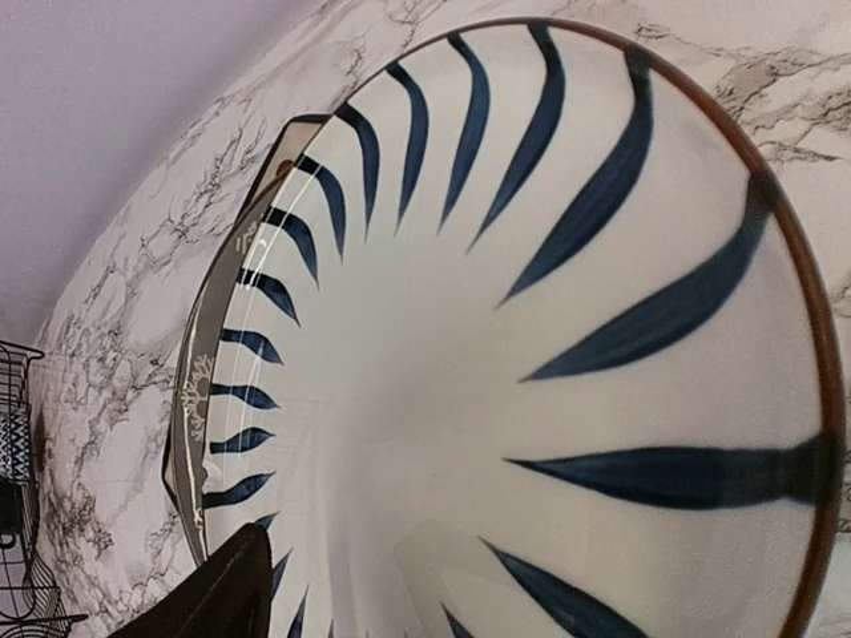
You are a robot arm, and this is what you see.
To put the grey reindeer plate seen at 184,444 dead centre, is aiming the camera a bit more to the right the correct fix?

No

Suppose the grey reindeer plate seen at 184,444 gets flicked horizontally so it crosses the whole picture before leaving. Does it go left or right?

Right

